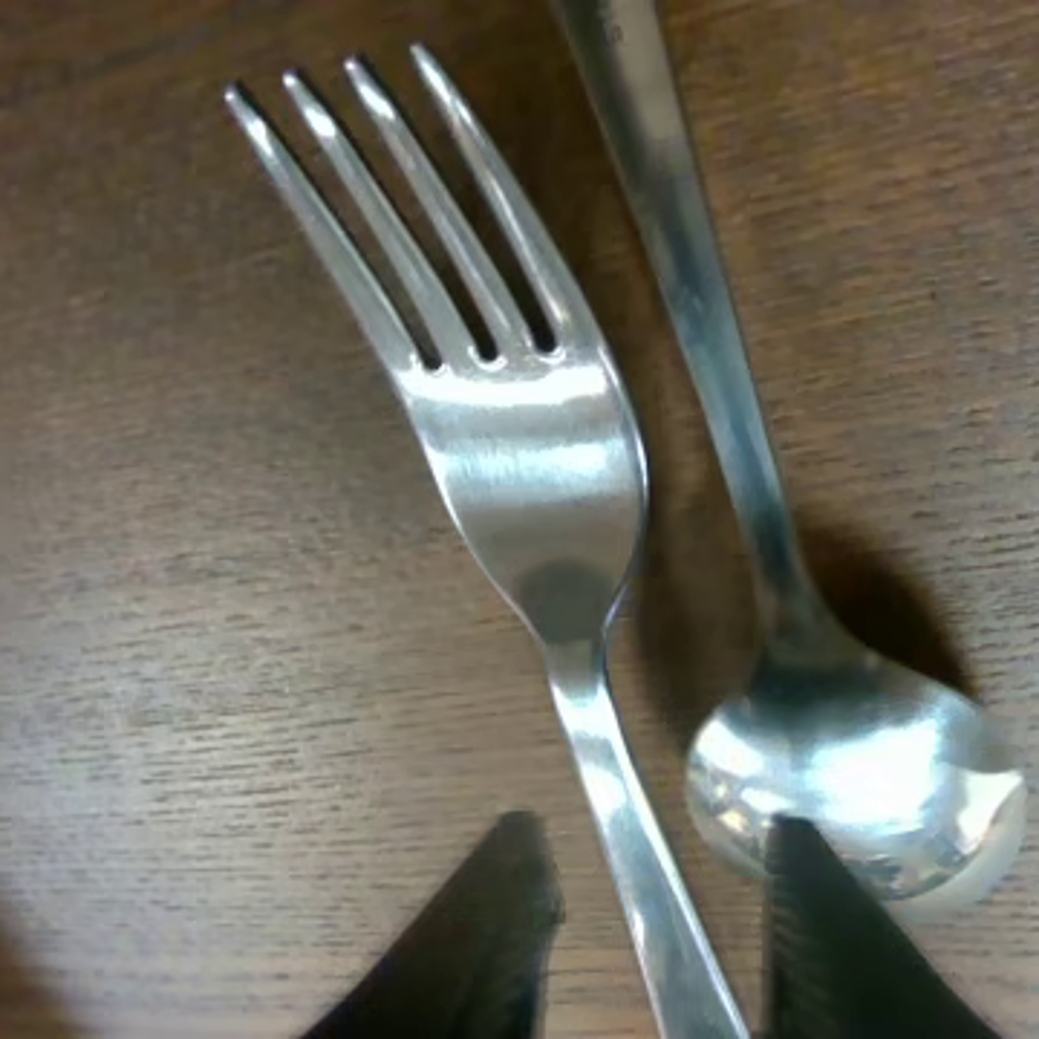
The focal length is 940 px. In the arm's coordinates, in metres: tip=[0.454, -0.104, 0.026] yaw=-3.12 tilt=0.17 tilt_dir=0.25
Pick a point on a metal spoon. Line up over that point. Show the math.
Metal spoon: pixel (852, 746)
Spot straight below the gripper: (692, 665)
Gap right in the picture ≈ 0.021 m
Gap up in the picture ≈ -0.003 m
Picture right, in the arm's axes = (cos(yaw), sin(yaw)) = (cos(-3.12), sin(-3.12)) = (-1.000, -0.022)
Picture up, in the arm's axes = (-sin(yaw), cos(yaw)) = (0.022, -1.000)
Move = gap right · picture right + gap up · picture up = 0.021 · (-1.000, -0.022) + (-0.003) · (0.022, -1.000) = (-0.021, 0.003) m
New position = tip + move = (0.454, -0.104) + (-0.021, 0.003) = (0.433, -0.101) m
Distance to move = √((-0.021)² + 0.003²) = 0.021 m
Lined up before moving (within 0.02 m)? 0.021 ≥ 0.02, so no
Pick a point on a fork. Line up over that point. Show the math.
Fork: pixel (520, 408)
Spot straight below the gripper: (692, 665)
Gap right in the picture ≈ -0.018 m
Gap up in the picture ≈ 0.038 m
Picture right, in the arm's axes = (cos(yaw), sin(yaw)) = (cos(-3.12), sin(-3.12)) = (-1.000, -0.022)
Picture up, in the arm's axes = (-sin(yaw), cos(yaw)) = (0.022, -1.000)
Move = gap right · picture right + gap up · picture up = -0.018 · (-1.000, -0.022) + 0.038 · (0.022, -1.000) = (0.019, -0.038) m
New position = tip + move = (0.454, -0.104) + (0.019, -0.038) = (0.473, -0.142) m
Distance to move = √(0.019² + (-0.038)²) = 0.042 m
Lined up before moving (within 0.02 m)? 0.042 ≥ 0.02, so no
